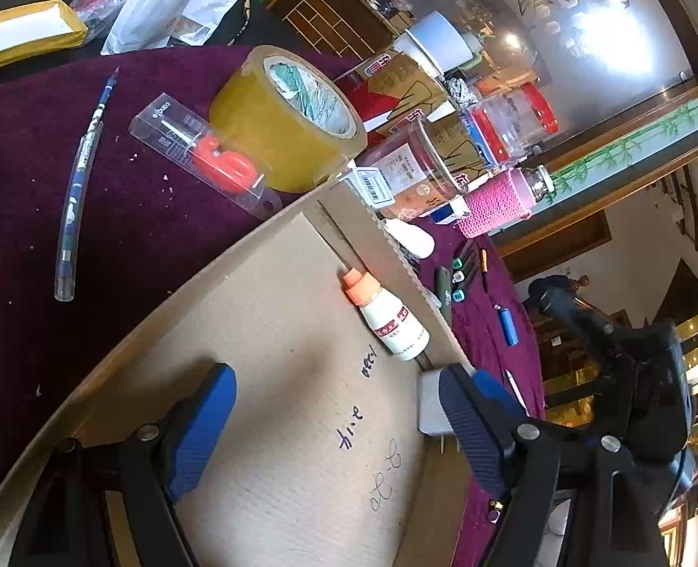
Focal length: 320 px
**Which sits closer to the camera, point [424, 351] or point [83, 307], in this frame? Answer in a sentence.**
In this photo, of point [424, 351] and point [83, 307], the one closer to the camera is point [83, 307].

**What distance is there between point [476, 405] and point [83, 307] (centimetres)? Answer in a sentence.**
Taking depth into account, point [476, 405] and point [83, 307] are 14.4 cm apart.

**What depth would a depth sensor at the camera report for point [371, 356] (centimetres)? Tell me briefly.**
The distance between the lens and point [371, 356] is 20.5 cm.

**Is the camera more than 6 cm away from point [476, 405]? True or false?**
True

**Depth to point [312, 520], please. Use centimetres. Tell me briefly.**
The depth of point [312, 520] is 12.3 cm.

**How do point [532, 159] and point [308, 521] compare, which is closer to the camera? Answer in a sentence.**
Between point [532, 159] and point [308, 521], the lens is nearest to point [308, 521].

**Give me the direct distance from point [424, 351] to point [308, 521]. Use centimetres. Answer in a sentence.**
The direct distance between point [424, 351] and point [308, 521] works out to 15.7 cm.

